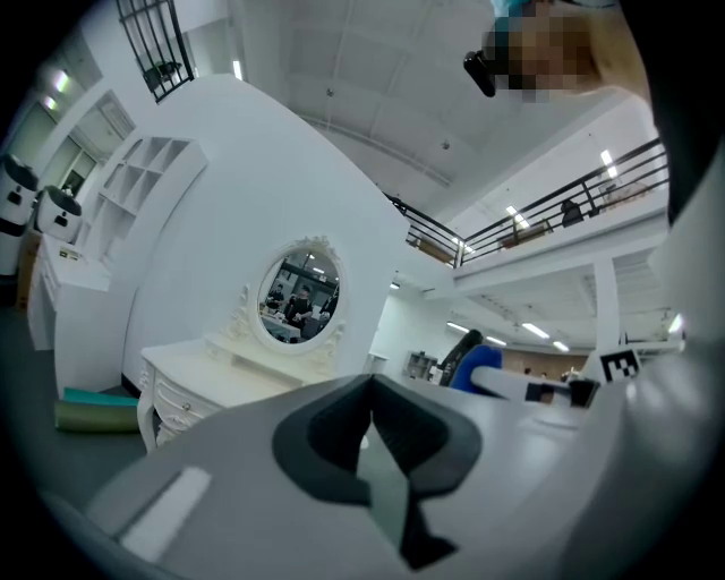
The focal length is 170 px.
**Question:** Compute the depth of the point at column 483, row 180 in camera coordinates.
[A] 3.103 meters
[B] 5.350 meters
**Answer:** [A]

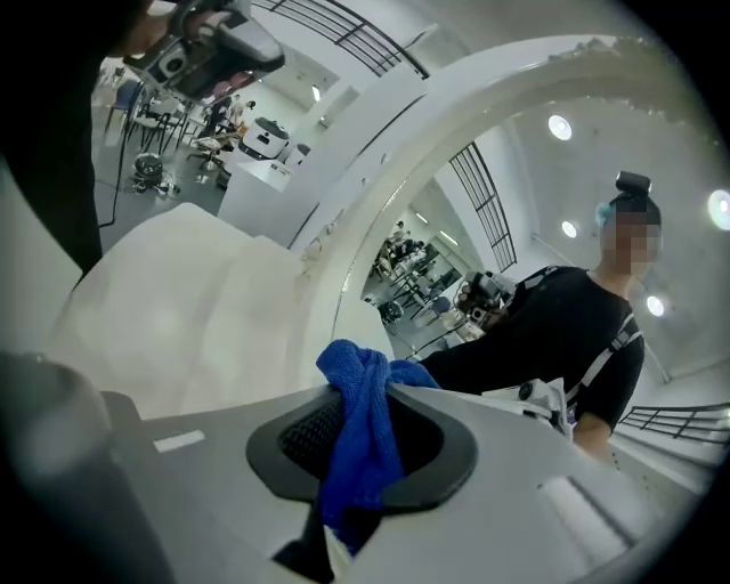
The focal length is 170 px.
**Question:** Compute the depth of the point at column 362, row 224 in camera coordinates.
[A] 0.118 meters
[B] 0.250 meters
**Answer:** [B]

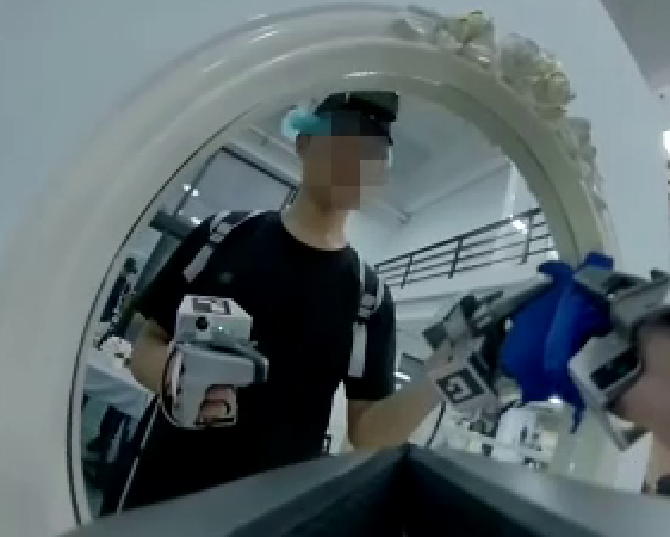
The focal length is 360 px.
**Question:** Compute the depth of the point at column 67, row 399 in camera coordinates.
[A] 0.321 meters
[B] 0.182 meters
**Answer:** [B]

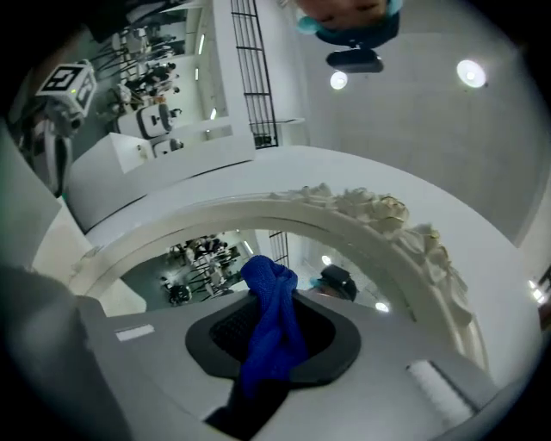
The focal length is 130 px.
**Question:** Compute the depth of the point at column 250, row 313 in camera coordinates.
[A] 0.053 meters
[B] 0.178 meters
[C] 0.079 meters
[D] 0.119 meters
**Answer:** [C]

